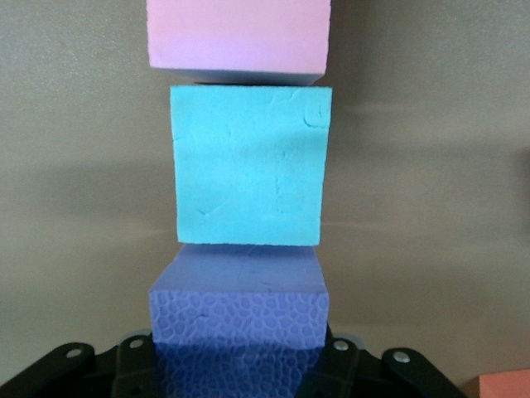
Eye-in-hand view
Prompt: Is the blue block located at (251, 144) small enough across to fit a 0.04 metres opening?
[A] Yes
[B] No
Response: B

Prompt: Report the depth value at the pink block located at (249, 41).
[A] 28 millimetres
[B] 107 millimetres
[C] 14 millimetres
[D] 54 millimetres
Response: B

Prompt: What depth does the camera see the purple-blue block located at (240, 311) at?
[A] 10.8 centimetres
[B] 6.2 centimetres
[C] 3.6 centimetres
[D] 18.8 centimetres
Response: A

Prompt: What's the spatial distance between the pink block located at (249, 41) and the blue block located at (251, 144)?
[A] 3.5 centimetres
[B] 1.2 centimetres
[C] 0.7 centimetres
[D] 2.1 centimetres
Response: A

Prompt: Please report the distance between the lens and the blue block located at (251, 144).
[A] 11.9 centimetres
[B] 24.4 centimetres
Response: A

